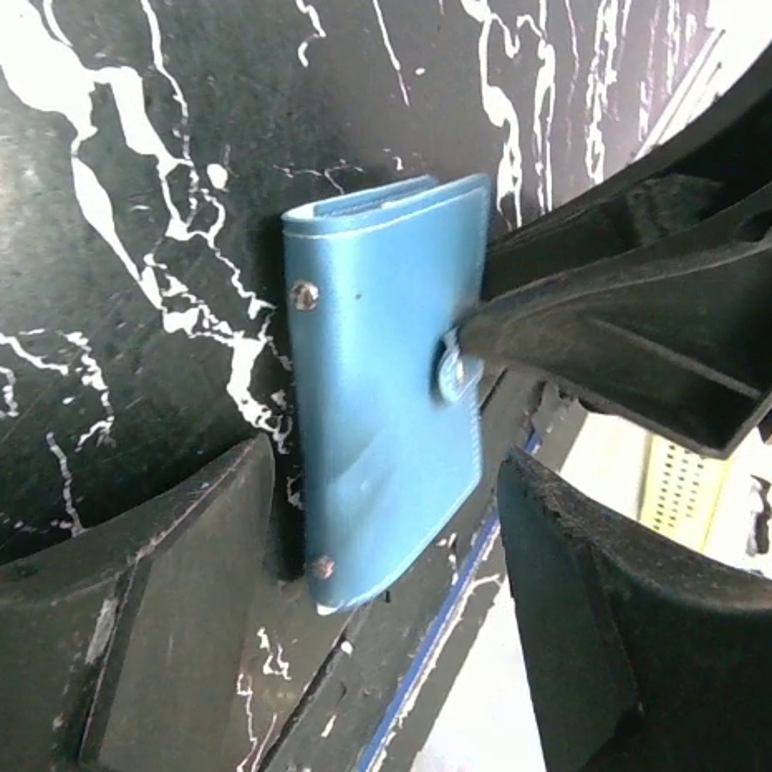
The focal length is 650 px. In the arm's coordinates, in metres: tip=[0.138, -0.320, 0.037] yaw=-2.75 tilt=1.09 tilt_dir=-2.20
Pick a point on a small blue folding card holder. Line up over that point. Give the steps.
Small blue folding card holder: at (386, 259)
Going straight down, the gripper lands at: (345, 450)
Error right in the picture ≈ 0.013 m
Error up in the picture ≈ 0.044 m
Picture right, in the arm's axes = (cos(yaw), sin(yaw)) = (cos(-2.75), sin(-2.75)) = (-0.924, -0.382)
Picture up, in the arm's axes = (-sin(yaw), cos(yaw)) = (0.382, -0.924)
Move = error right × picture right + error up × picture up = 0.013 × (-0.924, -0.382) + 0.044 × (0.382, -0.924) = (0.005, -0.046) m
Goal = tip + move = (0.138, -0.320) + (0.005, -0.046) = (0.143, -0.366) m
Distance to move = √(0.005² + (-0.046)²) = 0.046 m
Lined up to begin with (within 0.02 m)? 0.046 ≥ 0.02, so no
